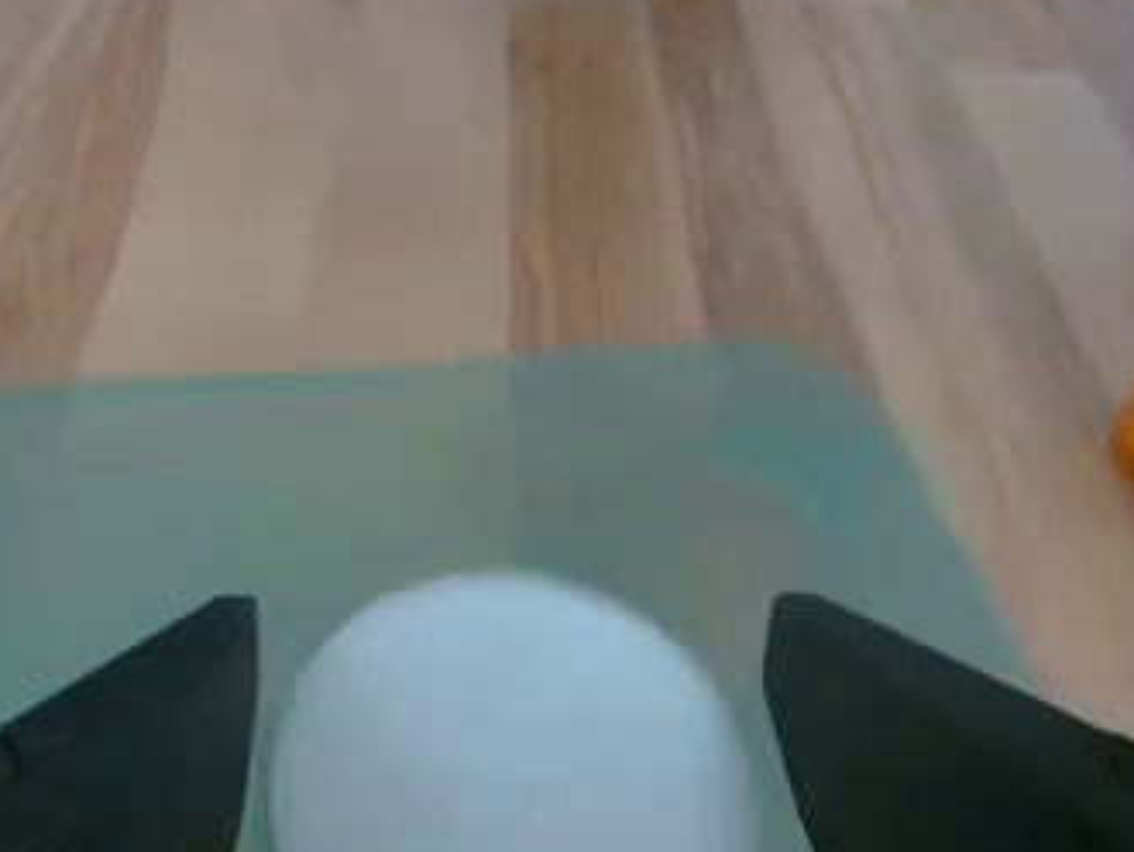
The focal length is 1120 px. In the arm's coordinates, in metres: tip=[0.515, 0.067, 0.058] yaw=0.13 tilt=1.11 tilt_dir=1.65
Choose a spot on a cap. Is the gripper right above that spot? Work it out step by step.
Cap: pixel (503, 757)
Spot straight below the gripper: (520, 636)
Offset right in the picture ≈ -0.003 m
Offset up in the picture ≈ -0.016 m
Picture right, in the arm's axes = (cos(yaw), sin(yaw)) = (cos(0.13), sin(0.13)) = (0.992, 0.130)
Picture up, in the arm's axes = (-sin(yaw), cos(yaw)) = (-0.130, 0.992)
Move = offset right × picture right + offset up × picture up = -0.003 × (0.992, 0.130) + (-0.016) × (-0.130, 0.992) = (-0.001, -0.016) m
Target = tip + move = (0.515, 0.067) + (-0.001, -0.016) = (0.514, 0.051) m
Distance to move = √((-0.001)² + (-0.016)²) = 0.016 m
Lined up (within 0.02 m)? 0.016 < 0.02, so yes
